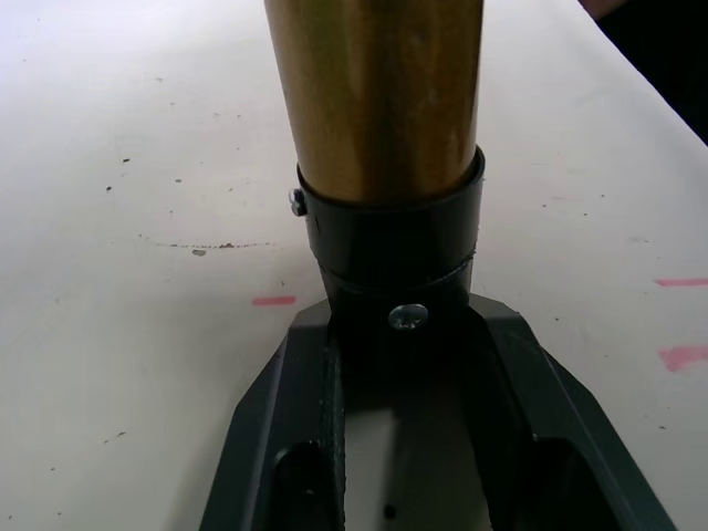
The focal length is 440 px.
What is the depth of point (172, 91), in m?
0.188
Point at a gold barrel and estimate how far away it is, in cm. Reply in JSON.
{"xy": [392, 100], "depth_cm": 5.6}
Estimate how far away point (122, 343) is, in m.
0.104
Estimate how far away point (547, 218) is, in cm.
12.4
